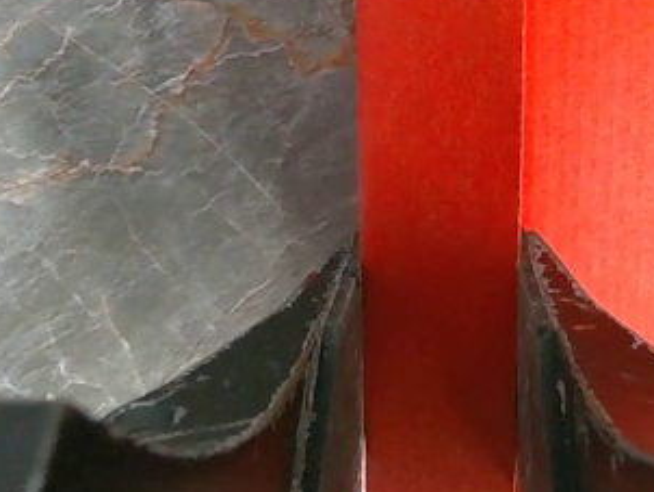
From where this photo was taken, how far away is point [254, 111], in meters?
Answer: Depth: 0.184 meters.
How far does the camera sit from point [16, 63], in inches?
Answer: 6.6 inches, roughly.
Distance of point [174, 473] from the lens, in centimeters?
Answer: 4.7 centimeters, roughly.
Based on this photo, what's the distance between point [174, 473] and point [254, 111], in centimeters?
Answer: 14.3 centimeters or so.
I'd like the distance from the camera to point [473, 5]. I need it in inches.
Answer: Close to 4.9 inches.
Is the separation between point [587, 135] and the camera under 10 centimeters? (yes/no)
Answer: no
